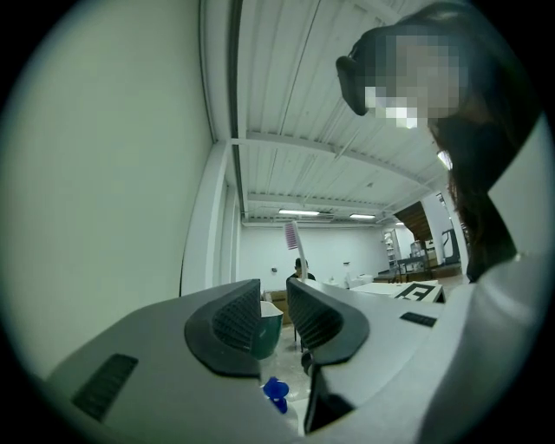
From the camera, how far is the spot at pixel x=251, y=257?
Its depth is about 4.06 m.
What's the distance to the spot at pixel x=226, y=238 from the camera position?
Estimated at 1.96 m.
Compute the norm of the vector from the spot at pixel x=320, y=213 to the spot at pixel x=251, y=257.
Roughly 2.59 m in a straight line.
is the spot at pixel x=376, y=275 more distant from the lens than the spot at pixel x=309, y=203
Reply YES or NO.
YES
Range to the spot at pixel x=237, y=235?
Approximately 2.85 m.
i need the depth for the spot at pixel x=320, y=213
Its depth is about 3.94 m.
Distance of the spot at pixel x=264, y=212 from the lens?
Depth: 4.16 m.
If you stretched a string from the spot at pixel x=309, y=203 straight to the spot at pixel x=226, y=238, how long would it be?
approx 2.32 m
